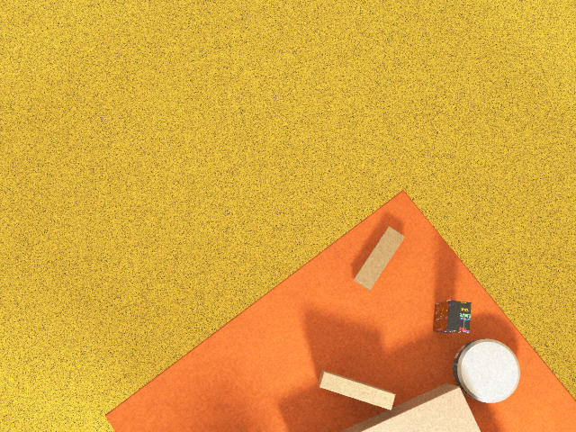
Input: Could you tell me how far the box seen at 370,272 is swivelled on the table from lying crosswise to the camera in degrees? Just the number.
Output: 56
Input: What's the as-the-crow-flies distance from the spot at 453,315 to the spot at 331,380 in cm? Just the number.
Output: 18
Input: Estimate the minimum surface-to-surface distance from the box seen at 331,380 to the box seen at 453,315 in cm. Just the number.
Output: 11
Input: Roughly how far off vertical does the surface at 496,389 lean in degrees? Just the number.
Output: 90
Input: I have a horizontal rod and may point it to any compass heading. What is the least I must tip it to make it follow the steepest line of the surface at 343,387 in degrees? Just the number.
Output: 0
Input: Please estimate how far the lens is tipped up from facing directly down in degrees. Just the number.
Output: 11
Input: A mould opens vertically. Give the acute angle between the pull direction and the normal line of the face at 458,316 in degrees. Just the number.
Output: 0
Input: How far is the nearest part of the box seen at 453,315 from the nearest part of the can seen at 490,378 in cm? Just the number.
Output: 2
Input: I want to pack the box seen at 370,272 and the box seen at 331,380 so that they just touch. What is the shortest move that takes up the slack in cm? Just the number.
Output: 13
